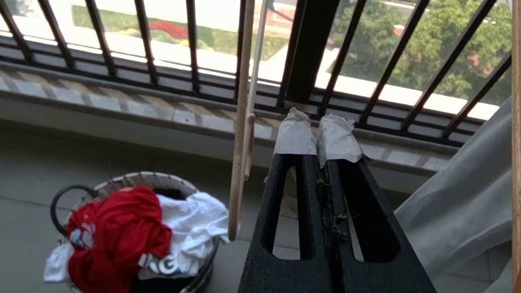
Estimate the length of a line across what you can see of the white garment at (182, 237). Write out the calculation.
Physical span ≈ 18.5 cm
Edges: (182, 199), (184, 277)
Apparent span = √((184 − 182)² + (277 − 199)²) = 78 px
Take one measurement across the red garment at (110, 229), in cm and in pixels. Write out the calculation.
Physical span ≈ 19.8 cm
Edges: (98, 201), (132, 280)
Apparent span = √((132 − 98)² + (280 − 201)²) = 86 px
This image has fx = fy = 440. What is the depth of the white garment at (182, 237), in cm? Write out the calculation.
Distance from the camera = focal length × physical span / apparent span = 440 × 18.5 / 78 = 104.4 cm
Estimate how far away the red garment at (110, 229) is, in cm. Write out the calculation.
Distance from the camera = focal length × physical span / apparent span = 440 × 19.8 / 86 = 101.3 cm
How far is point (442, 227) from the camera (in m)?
0.75
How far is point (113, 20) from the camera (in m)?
1.13
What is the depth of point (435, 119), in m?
1.29
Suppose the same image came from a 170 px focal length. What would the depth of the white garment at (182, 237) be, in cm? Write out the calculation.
Distance from the camera = focal length × physical span / apparent span = 170 × 18.5 / 78 = 40.3 cm
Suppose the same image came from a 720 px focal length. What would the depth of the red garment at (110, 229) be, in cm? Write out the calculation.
Distance from the camera = focal length × physical span / apparent span = 720 × 19.8 / 86 = 165.8 cm
